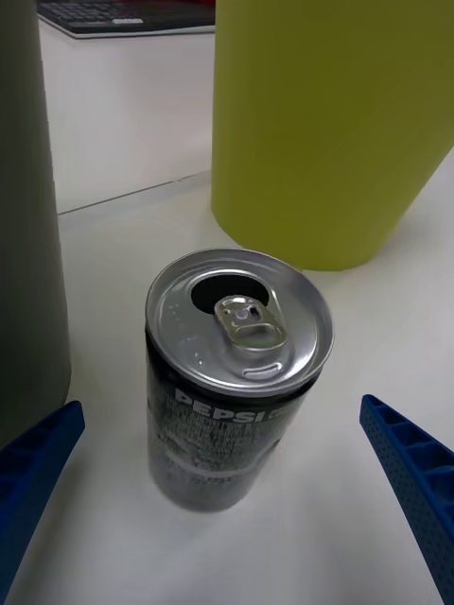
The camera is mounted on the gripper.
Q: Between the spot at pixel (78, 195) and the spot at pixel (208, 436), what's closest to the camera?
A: the spot at pixel (208, 436)
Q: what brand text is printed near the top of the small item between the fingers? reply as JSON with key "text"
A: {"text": "PEPSI"}
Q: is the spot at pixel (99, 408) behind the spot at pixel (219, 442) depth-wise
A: yep
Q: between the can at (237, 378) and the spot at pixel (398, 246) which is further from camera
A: the spot at pixel (398, 246)
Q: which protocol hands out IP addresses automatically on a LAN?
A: DHCP
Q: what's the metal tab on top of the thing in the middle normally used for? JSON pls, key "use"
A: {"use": "opening the drink"}
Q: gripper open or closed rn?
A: open
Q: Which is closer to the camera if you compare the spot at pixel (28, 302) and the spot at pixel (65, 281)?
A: the spot at pixel (28, 302)
